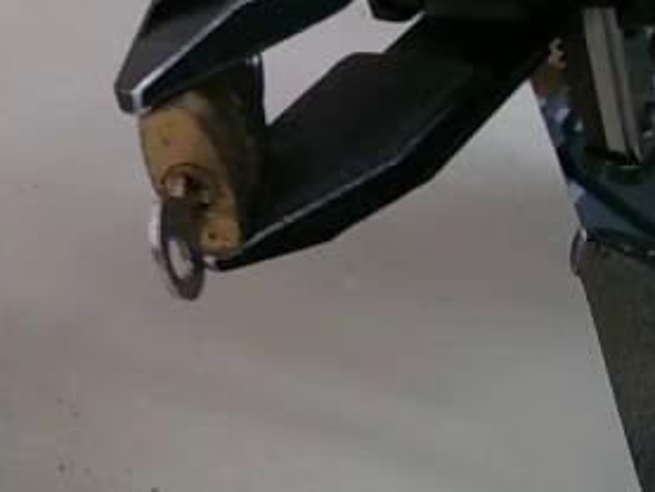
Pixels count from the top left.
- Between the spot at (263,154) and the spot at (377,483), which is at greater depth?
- The spot at (377,483).
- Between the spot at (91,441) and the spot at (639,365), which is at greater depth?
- The spot at (91,441).
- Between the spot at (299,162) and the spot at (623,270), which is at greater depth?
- The spot at (299,162).
